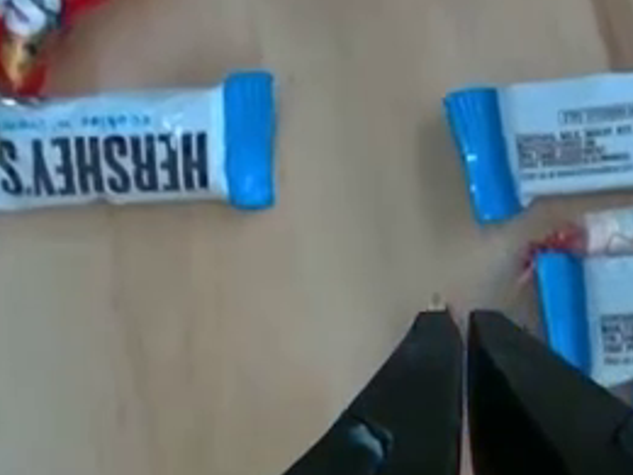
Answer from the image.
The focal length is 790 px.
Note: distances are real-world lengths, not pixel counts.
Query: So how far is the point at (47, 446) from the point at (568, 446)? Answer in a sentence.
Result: The direct distance between the point at (47, 446) and the point at (568, 446) works out to 6.2 inches.
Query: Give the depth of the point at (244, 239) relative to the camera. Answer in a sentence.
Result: Along the camera's viewing axis, the point at (244, 239) is 7.9 inches out.
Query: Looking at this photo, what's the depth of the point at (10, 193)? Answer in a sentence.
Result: The camera sees the point at (10, 193) at a depth of 7.9 inches.
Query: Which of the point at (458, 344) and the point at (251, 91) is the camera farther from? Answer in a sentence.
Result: Of the point at (458, 344) and the point at (251, 91), the more distant from the viewpoint is the point at (251, 91).
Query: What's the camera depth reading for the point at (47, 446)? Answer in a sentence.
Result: In this image, the depth of the point at (47, 446) is roughly 7.7 inches.
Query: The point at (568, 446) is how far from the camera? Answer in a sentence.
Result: The range from the camera to the point at (568, 446) is 2.7 inches.
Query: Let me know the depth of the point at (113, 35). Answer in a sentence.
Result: The range from the camera to the point at (113, 35) is 8.4 inches.
